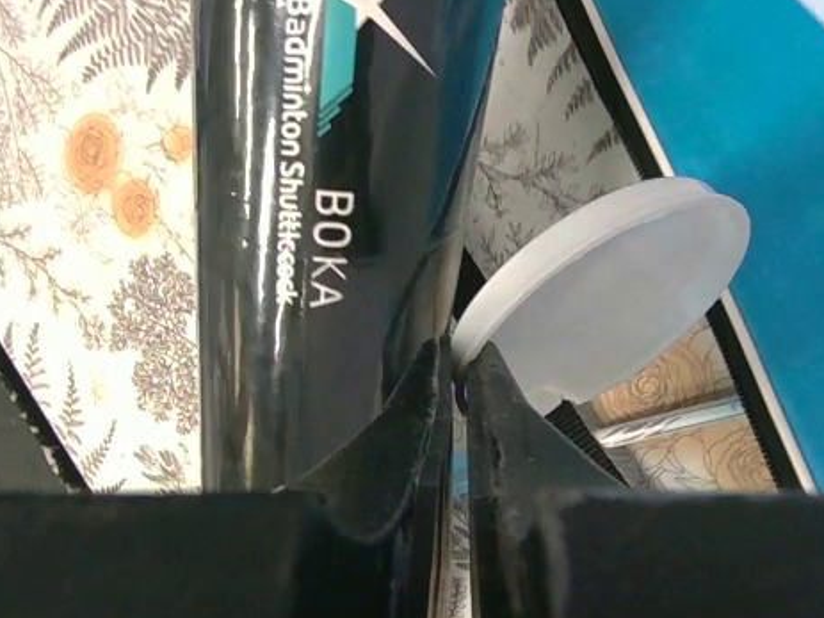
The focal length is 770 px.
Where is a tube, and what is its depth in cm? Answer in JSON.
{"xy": [340, 73], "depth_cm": 13.9}
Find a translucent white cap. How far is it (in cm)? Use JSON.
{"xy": [602, 291], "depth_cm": 15.2}
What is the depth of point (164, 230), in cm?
35.8
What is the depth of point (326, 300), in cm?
15.4
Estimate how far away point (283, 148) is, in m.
0.145
